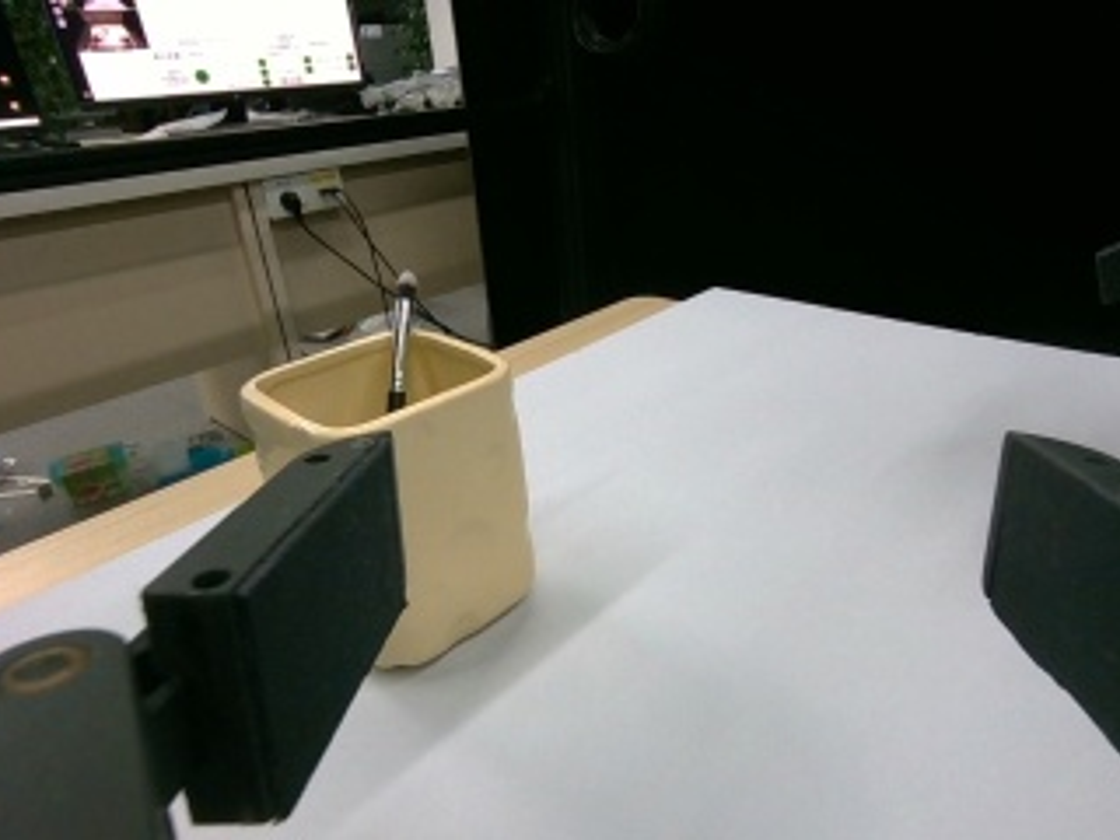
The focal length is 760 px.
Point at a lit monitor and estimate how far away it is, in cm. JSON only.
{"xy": [218, 47], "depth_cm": 164.4}
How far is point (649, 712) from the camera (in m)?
0.275
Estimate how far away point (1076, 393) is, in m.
0.507
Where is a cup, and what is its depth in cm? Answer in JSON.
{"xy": [421, 505], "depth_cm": 26.4}
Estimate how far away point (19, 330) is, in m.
1.300
